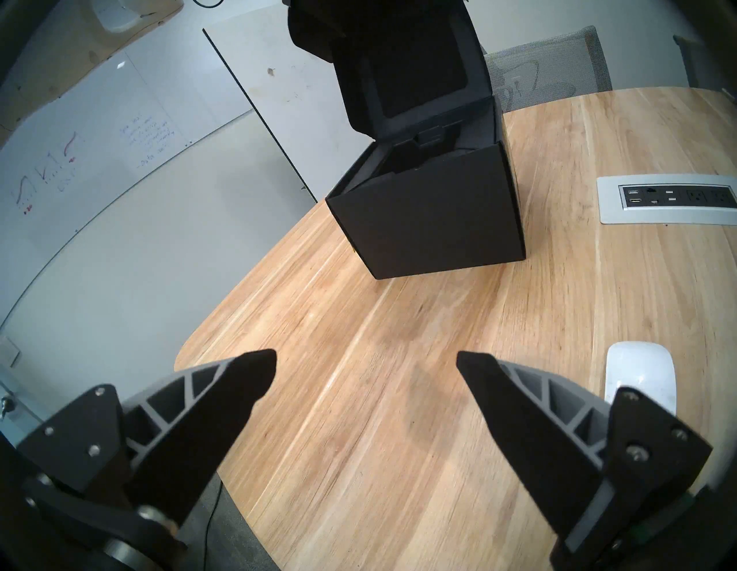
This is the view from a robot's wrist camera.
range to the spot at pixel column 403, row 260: 40.2 centimeters
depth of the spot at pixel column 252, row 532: 23.6 centimeters
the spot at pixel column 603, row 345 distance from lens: 21.8 centimeters
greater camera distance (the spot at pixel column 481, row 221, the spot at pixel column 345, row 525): the spot at pixel column 481, row 221
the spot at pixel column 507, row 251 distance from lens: 33.5 centimeters
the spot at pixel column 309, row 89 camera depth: 199.6 centimeters
